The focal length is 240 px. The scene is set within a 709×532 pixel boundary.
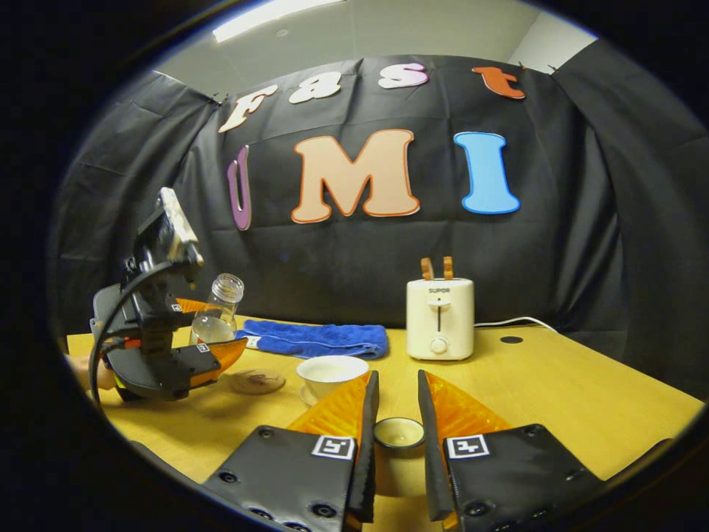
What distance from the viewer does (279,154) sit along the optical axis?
740mm

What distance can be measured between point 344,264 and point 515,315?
1.739 ft

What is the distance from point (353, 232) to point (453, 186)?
32.5 cm

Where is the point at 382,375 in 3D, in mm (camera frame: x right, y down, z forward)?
(39, 209, 356)

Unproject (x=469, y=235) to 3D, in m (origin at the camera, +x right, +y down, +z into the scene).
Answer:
(0.307, -0.097, 0.575)

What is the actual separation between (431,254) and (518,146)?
1.625 ft

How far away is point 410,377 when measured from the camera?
0.341 m

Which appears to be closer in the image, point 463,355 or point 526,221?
point 463,355

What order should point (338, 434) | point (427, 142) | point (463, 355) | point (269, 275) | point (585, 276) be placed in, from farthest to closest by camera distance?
point (269, 275)
point (427, 142)
point (585, 276)
point (463, 355)
point (338, 434)

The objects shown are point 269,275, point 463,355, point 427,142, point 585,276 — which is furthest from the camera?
point 269,275

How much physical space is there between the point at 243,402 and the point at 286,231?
1.928 feet

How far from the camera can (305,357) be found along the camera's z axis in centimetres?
44.3

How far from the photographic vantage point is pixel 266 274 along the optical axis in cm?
78.1

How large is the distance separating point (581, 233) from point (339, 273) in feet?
2.413

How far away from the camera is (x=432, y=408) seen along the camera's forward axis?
86mm

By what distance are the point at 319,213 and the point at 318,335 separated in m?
0.393

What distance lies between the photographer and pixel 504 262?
53.6cm

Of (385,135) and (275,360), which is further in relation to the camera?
(385,135)

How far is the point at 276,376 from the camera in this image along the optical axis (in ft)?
1.125

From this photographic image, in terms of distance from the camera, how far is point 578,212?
1.398ft

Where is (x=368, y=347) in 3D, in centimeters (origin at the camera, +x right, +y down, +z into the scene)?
(2.4, 18.1, 43.6)

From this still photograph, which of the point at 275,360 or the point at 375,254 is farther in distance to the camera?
the point at 375,254

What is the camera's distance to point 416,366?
38.3 cm
